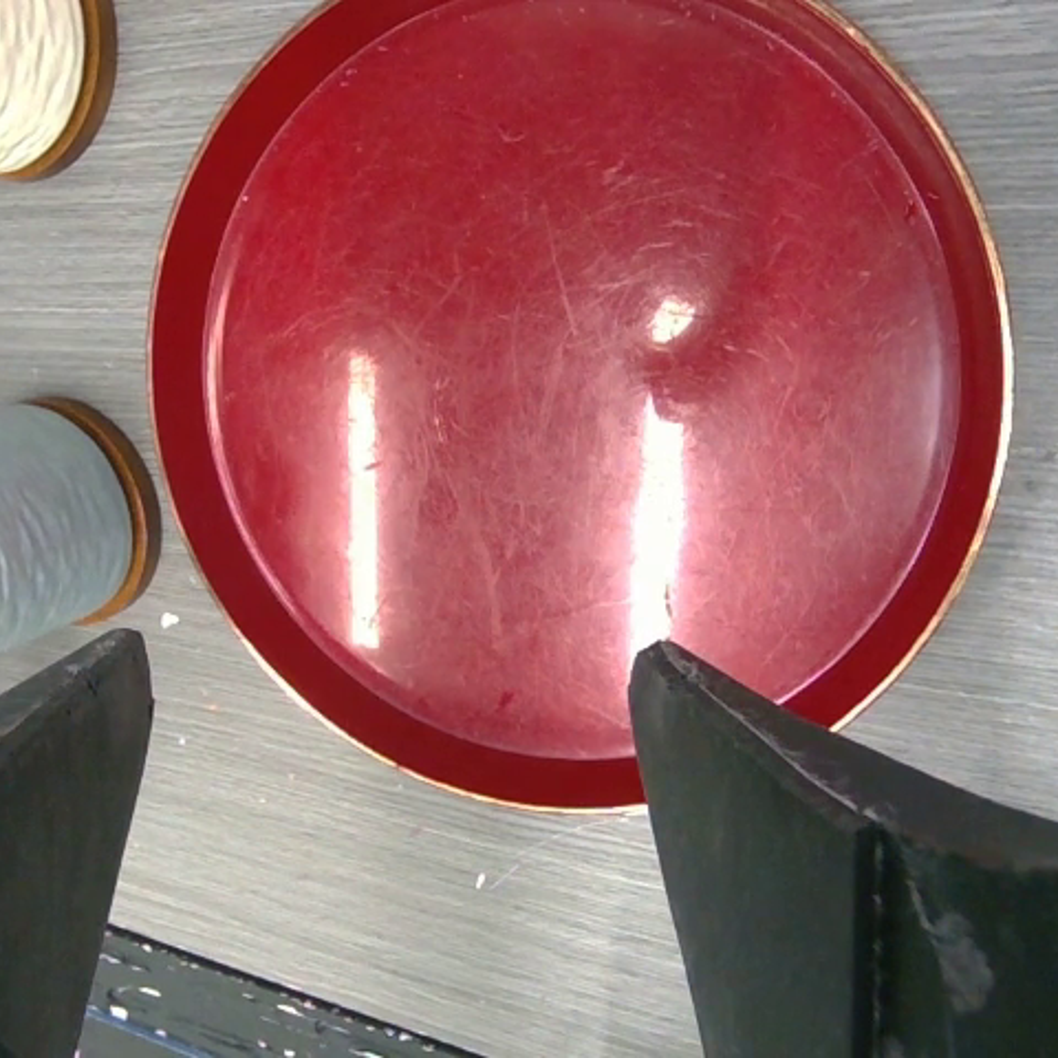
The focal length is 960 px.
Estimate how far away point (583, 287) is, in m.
0.331
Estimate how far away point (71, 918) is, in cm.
11.5
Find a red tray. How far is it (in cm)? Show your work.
Location: (585, 318)
Opposite edges: (155, 404), (1008, 404)
Size in the image = 1008 - 155 = 853 px
Real size ~ 30.2 cm
Distance = focal length * real size / size in the image = 960 * 30.2 / 853 = 34.0 cm
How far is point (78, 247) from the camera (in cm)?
41.4
